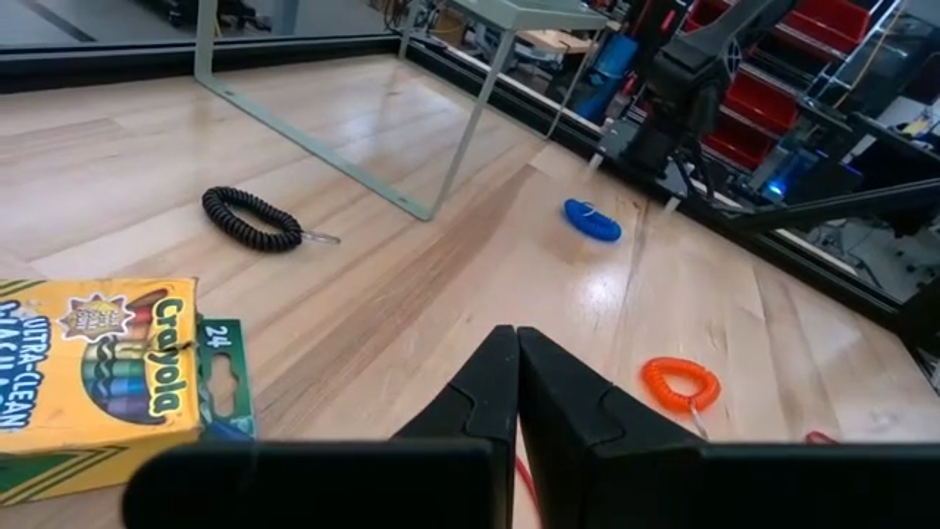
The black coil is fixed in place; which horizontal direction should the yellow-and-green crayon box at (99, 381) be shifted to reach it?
Right.

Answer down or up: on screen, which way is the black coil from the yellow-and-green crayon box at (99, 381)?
Up.

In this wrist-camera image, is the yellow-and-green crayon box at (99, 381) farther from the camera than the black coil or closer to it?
Closer.

